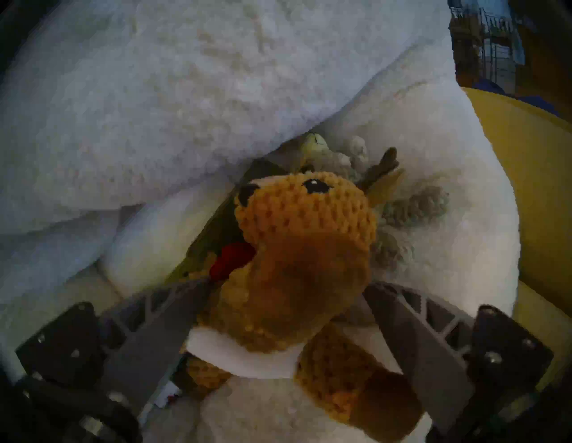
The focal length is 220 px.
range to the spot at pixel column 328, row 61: 4.2 inches
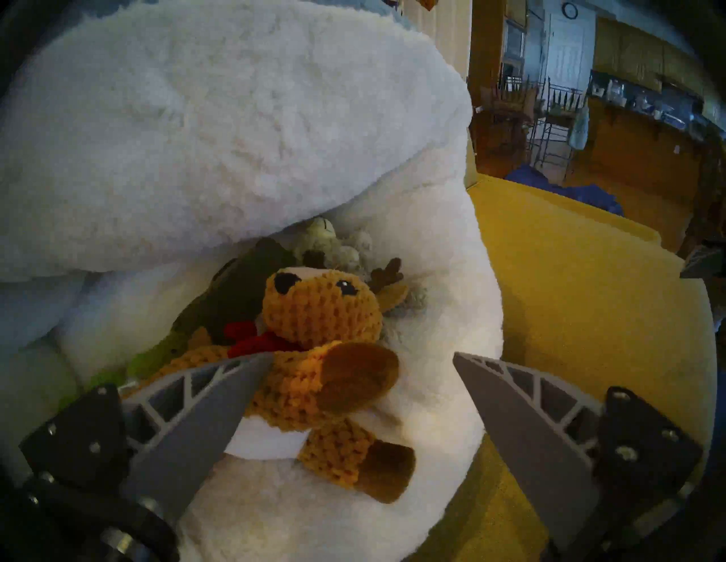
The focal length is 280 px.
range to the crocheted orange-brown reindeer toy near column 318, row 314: 5.2 inches
